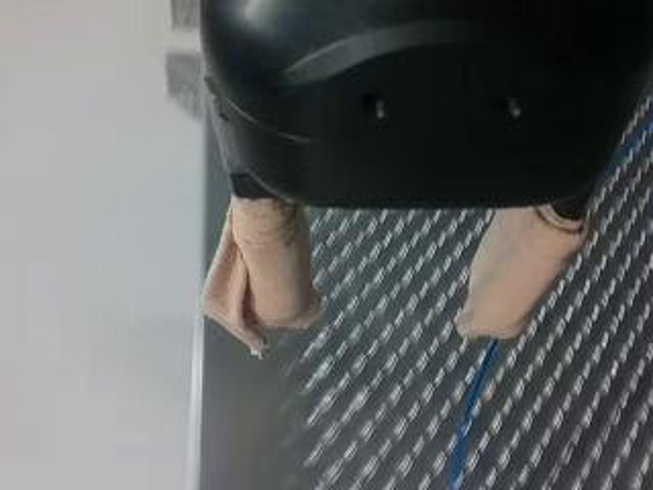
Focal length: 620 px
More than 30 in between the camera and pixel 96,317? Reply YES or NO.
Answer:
NO
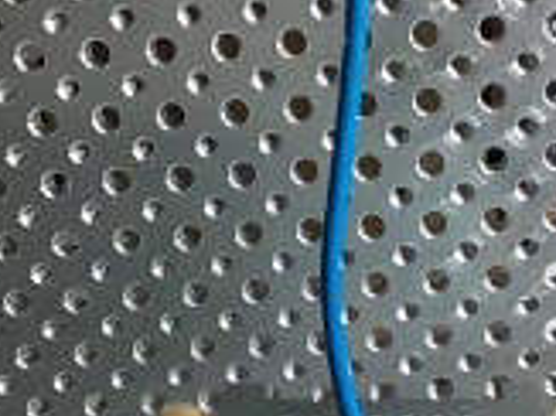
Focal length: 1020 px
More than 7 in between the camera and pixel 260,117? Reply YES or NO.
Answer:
YES
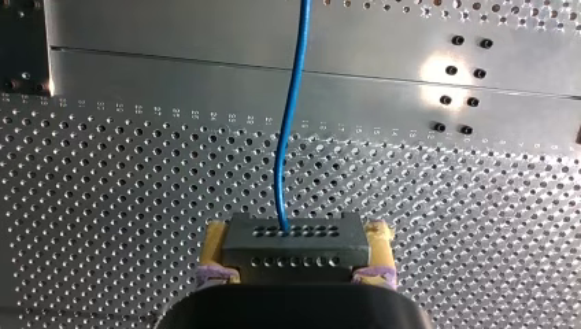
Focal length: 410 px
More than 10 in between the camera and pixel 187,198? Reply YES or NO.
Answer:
YES
